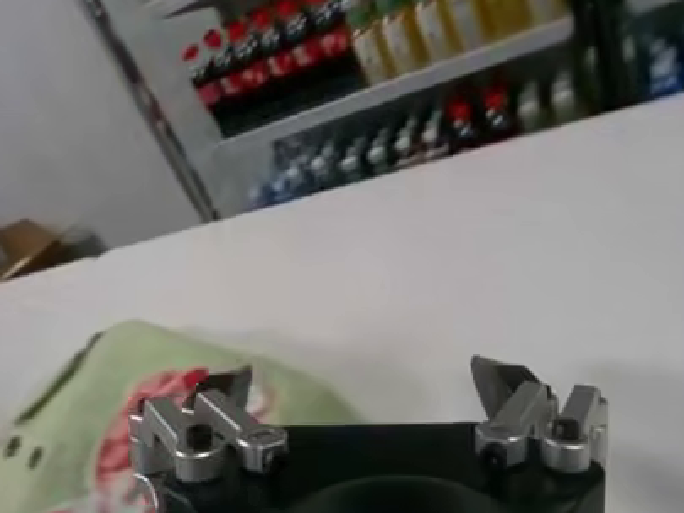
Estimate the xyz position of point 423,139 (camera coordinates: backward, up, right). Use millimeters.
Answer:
(-1308, 274, 190)

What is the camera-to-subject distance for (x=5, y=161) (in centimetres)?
256.4

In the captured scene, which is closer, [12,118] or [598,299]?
[598,299]

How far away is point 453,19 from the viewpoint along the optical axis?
112.3 centimetres

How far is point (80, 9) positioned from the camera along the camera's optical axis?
6.656 ft

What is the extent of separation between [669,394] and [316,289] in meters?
0.26

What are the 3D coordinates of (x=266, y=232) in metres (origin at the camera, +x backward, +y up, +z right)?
(-0.581, 0.025, -0.078)

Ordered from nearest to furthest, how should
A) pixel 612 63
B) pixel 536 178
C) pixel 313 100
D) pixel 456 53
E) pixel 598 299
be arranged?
pixel 598 299, pixel 536 178, pixel 612 63, pixel 456 53, pixel 313 100

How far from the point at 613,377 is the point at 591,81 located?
928 mm

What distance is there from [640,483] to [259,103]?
1281 millimetres

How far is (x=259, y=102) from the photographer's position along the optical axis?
53.61 inches

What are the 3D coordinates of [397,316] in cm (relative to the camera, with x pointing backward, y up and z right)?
(-36.0, -3.8, 3.6)

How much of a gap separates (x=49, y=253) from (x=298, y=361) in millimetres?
2703

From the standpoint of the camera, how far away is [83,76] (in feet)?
7.20

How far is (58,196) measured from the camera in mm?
2598

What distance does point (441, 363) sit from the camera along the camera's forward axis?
0.31 meters

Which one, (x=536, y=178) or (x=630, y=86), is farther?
(x=630, y=86)

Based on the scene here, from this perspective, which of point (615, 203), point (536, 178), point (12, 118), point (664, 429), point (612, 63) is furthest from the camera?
point (12, 118)

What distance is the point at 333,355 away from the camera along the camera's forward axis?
0.35 meters

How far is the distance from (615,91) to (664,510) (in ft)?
3.24

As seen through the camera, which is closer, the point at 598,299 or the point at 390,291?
the point at 598,299

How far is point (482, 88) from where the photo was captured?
126.4 cm

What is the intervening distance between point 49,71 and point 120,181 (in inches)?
19.78
